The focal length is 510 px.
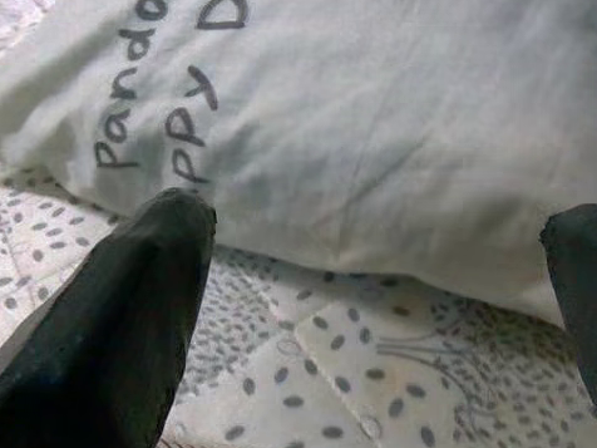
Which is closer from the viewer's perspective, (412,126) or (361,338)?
(412,126)

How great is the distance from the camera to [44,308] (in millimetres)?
67

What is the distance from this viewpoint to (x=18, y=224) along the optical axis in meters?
0.320

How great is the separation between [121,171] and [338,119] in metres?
0.119

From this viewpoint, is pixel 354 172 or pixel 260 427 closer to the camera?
pixel 354 172

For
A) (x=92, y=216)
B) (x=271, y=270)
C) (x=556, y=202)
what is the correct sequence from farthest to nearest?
(x=92, y=216)
(x=271, y=270)
(x=556, y=202)

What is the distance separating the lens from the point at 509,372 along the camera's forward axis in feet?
0.740

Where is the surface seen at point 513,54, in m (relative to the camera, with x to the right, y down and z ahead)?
(0.074, -0.058, 0.168)

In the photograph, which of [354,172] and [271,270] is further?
[271,270]

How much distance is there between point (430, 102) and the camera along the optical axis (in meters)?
0.170

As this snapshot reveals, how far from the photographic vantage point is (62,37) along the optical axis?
0.832ft

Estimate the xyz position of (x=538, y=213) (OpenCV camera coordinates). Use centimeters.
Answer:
(7.7, -0.3, 15.9)

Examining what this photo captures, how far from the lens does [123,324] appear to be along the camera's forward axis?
65 millimetres

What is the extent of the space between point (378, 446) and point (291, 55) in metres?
0.163

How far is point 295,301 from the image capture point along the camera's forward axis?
0.265m

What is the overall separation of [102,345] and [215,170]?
159 mm

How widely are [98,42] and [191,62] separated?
0.057 m

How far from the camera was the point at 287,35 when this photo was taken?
0.194m

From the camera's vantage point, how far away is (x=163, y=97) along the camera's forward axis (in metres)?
0.217

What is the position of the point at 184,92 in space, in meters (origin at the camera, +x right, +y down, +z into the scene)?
(-0.046, -0.054, 0.211)

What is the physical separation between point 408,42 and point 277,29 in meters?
0.052

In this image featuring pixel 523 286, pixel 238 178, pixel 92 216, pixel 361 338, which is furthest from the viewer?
pixel 92 216

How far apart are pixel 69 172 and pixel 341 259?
0.157m
